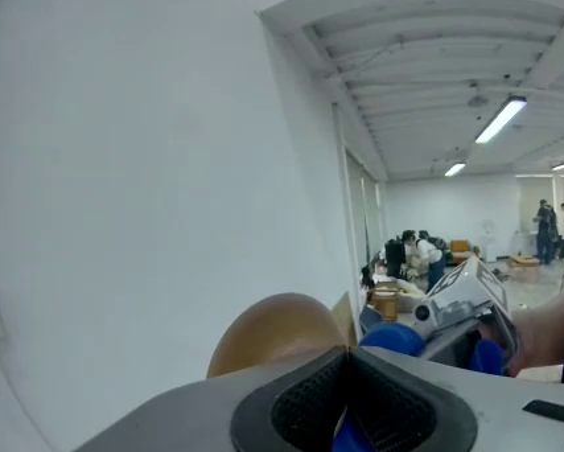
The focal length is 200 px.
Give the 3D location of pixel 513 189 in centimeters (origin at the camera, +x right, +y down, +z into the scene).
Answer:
(594.5, -124.4, 301.3)

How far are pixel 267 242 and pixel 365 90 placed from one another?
188.8 centimetres

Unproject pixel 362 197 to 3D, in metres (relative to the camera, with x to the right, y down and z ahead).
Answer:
(1.373, -0.524, 3.263)

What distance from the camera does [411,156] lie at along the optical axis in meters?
3.518

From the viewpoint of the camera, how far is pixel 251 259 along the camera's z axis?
2.272 feet

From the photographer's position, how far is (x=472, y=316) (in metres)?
0.112

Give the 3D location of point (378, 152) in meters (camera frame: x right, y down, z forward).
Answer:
(1.759, -1.461, 3.416)

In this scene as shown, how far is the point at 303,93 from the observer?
115.7 centimetres

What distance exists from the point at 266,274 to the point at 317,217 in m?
0.565

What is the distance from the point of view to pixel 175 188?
0.502 m

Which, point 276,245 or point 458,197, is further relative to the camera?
point 458,197

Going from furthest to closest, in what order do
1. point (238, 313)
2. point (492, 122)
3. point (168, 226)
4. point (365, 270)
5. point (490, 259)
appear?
1. point (490, 259)
2. point (365, 270)
3. point (492, 122)
4. point (238, 313)
5. point (168, 226)

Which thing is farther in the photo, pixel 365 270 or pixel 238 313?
pixel 365 270

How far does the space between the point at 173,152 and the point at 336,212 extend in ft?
3.937

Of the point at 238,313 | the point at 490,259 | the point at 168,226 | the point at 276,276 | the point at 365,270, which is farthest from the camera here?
the point at 490,259

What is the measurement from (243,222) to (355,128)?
2.149 metres

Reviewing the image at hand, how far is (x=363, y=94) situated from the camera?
1.762 meters

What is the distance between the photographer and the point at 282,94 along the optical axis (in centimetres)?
94.6

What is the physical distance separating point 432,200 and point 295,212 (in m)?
5.122

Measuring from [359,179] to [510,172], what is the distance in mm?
4696

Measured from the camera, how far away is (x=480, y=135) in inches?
62.21

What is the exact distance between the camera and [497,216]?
326.6 cm

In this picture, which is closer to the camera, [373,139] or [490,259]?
[373,139]
